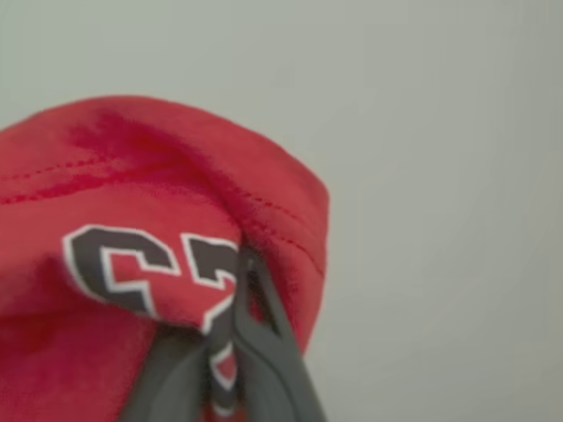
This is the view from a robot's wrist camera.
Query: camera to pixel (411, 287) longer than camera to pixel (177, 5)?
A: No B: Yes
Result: B
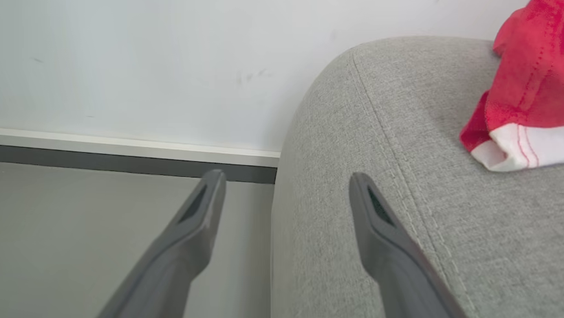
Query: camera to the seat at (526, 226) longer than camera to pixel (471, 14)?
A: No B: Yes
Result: A
